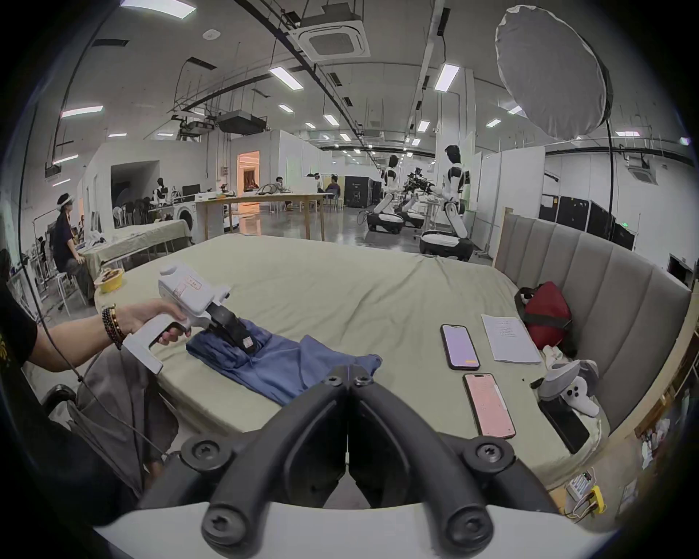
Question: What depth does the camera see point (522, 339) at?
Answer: 17.5 in.

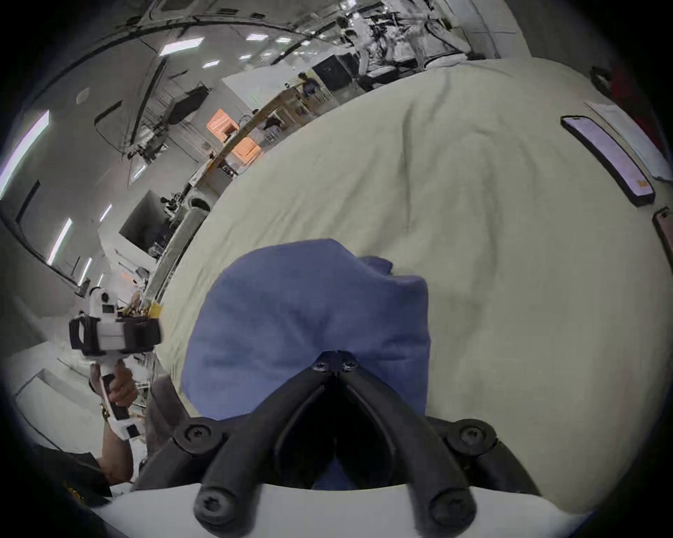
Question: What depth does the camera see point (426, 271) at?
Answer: 5.2 in.

